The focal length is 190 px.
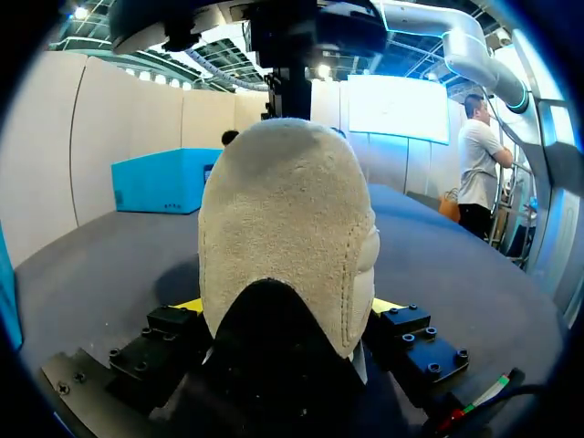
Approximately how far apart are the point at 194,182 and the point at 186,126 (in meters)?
2.24

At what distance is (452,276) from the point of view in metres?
0.17

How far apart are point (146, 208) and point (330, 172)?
478 mm

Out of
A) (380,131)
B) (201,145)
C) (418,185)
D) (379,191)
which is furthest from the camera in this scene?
(201,145)

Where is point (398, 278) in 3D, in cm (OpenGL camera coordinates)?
(11.5, -5.9, -17.6)

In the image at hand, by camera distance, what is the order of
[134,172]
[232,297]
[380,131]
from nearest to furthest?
[232,297]
[134,172]
[380,131]

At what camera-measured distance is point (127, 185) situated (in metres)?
0.36

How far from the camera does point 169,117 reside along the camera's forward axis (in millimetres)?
1705

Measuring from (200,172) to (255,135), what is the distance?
0.38 metres

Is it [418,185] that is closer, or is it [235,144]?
[235,144]

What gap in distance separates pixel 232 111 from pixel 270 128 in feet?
9.20

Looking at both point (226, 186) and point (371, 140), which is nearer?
point (226, 186)

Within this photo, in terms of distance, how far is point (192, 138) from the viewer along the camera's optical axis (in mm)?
2090

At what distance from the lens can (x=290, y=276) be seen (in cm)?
7.3

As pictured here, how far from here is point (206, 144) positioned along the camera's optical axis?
2.24m

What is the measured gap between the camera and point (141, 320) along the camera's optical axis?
0.346ft

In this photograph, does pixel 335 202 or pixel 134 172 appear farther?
pixel 134 172

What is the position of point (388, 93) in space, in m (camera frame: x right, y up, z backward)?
(0.963, 1.274, -1.397)

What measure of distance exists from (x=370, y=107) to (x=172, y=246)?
2.01 metres

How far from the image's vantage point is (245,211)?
0.263ft

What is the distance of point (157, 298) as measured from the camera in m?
0.13

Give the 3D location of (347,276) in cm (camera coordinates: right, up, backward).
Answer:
(2.4, -2.2, -7.5)

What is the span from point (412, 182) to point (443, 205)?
0.59m
